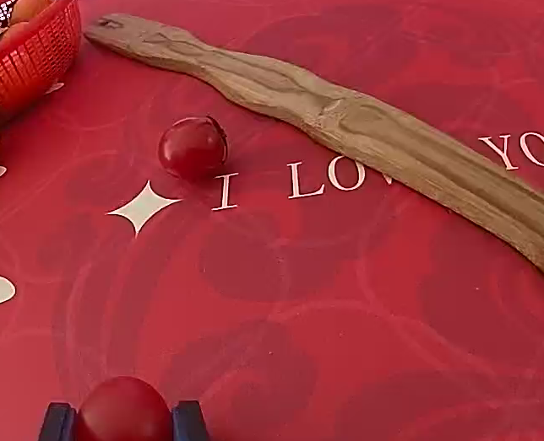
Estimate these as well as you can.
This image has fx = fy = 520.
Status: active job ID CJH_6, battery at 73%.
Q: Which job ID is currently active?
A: CJH_6
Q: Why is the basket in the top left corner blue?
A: It's actually red, not blue.
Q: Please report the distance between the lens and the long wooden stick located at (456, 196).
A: 6.1 in
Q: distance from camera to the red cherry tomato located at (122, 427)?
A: 3.9 in
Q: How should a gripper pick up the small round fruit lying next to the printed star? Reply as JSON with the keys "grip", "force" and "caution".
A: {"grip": "close evenly on both sides around its middle", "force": "light", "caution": "it is round and smooth, so it may roll away or get bruised if squeezed"}
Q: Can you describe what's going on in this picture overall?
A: A red surface with swirling patterns and pale printed lettering has a long, carved-looking brown wooden piece lying diagonally across it. A small shiny red round fruit sits near a printed star, and part of a red basket shows in the top left corner. At the bottom edge, another red round object sits between two dark gripper fingers.
